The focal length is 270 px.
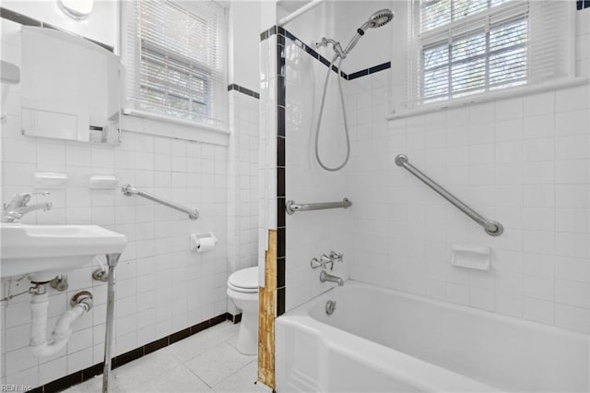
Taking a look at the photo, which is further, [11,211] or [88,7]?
[88,7]

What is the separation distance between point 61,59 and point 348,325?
6.86 feet

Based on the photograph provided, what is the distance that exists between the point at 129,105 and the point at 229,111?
71cm

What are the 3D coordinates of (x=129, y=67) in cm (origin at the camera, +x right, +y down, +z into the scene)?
(-101, -79, 168)

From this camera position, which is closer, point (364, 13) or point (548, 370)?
point (548, 370)

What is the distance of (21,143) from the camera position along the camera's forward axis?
129 centimetres

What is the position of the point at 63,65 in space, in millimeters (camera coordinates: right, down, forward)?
(-1186, -667, 1405)

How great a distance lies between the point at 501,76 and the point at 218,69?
1856 mm

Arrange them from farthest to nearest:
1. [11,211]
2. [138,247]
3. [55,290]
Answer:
[138,247] → [55,290] → [11,211]

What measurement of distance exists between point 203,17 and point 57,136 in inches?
53.2

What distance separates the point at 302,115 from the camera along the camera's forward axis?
146 centimetres

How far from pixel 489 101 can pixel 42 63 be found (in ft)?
7.26

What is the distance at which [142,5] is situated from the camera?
68.9 inches

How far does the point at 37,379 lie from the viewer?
1333mm

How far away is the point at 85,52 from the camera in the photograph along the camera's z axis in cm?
146

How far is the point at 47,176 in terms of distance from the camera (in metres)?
1.32

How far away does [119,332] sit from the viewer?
1615 millimetres

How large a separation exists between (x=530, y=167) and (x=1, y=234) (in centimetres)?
207

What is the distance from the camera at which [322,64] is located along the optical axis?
1615 millimetres

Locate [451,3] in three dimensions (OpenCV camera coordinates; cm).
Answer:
(84, -104, 148)

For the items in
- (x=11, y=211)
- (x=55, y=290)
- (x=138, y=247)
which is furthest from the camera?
(x=138, y=247)

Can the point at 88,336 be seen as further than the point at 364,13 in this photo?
No

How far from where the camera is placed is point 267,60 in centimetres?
133
